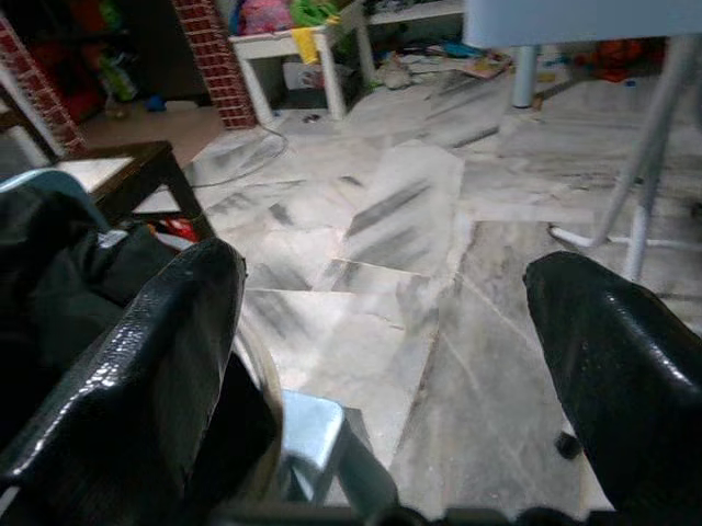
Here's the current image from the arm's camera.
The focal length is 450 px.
1. Which of point 425,318 or point 474,213 is the shorter distance from the camera?
A: point 474,213
B: point 425,318
B
2. what's the gap in depth from point 190,307 to point 230,299
A: 2.1 cm
B: 18.0 cm
C: 4.3 cm
D: 8.8 cm
A
3. Between point 474,213 and point 536,424, what's the distance?
A: 61.5 cm
B: 114.2 cm
A
4. How far is point 425,318 from point 190,307?
A: 94.6 cm
B: 54.5 cm
A
5. How far away from the viewer does point 536,424 sit?
A: 158.0 cm
B: 77.8 cm
B
